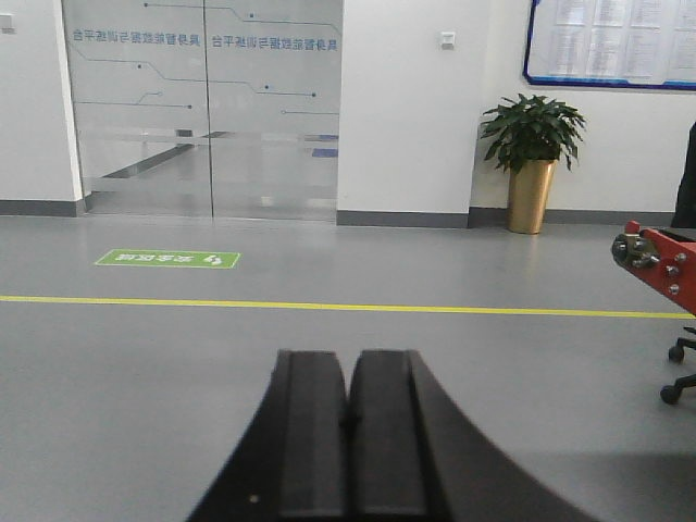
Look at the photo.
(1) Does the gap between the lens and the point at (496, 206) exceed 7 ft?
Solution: yes
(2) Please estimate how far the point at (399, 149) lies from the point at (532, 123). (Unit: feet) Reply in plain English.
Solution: About 2.9 ft, straight-line.
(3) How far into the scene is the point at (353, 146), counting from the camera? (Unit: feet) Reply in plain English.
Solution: Somewhere near 12.4 ft.
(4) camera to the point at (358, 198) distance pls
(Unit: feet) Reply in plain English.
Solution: 12.7 ft or so.
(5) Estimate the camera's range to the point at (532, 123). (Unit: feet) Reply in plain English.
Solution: That's 11.7 ft.
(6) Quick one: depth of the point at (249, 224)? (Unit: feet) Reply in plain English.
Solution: Roughly 12.9 ft from the viewpoint.
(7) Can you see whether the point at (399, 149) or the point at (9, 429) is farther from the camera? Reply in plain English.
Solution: The point at (399, 149).
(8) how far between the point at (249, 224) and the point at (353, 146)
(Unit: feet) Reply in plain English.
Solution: 3.1 ft
